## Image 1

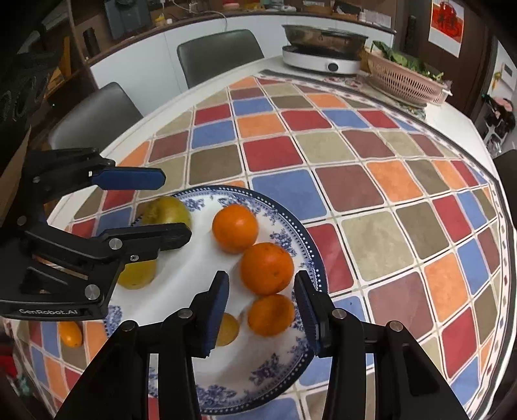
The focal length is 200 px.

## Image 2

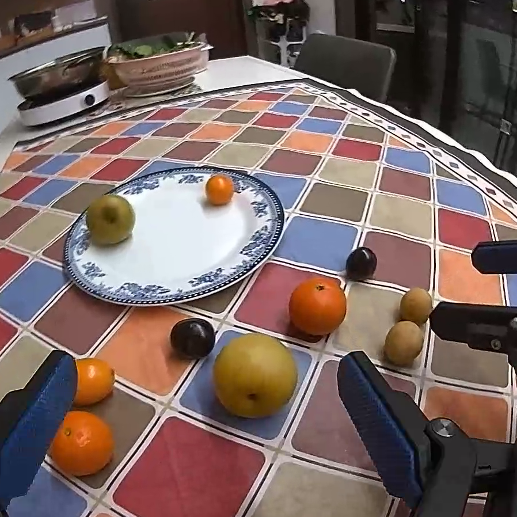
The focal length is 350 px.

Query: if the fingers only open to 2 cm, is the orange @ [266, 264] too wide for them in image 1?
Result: yep
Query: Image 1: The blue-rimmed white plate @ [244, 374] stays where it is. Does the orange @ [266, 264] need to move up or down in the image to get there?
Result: down
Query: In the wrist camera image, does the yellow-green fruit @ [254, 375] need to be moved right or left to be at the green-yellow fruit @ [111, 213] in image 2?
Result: left
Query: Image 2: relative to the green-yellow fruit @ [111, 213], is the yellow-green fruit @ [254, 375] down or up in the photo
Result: down
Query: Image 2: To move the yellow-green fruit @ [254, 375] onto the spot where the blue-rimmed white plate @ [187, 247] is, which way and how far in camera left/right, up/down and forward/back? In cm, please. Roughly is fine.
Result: left by 4 cm, up by 7 cm, forward by 15 cm
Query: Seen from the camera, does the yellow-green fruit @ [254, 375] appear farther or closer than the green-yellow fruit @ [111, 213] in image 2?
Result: closer
